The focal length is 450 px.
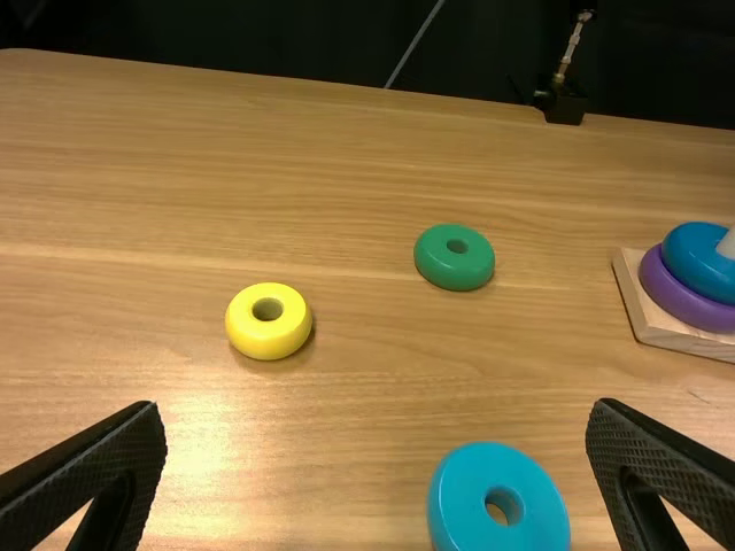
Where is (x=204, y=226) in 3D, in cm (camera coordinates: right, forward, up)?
(-12.3, 33.1, 3.4)

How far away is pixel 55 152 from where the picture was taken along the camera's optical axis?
379 mm

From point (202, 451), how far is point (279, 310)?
84 mm

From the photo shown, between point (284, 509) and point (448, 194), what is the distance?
0.962 feet

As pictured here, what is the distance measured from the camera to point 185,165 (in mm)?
387

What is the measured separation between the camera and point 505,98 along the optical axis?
0.669 meters

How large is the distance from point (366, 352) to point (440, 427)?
0.060 metres

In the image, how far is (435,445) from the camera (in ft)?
0.743

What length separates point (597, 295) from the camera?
1.077ft

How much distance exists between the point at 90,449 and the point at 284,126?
0.437 metres

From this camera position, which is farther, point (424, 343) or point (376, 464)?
point (424, 343)

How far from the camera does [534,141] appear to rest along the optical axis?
0.513 metres

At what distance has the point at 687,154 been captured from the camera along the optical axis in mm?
542

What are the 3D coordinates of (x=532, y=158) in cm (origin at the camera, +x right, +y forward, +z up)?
(17.2, 47.9, 12.2)

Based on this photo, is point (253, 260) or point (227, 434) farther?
point (253, 260)

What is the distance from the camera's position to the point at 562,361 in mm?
278

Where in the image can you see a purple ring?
[668,288]

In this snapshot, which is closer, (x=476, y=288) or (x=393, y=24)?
(x=476, y=288)
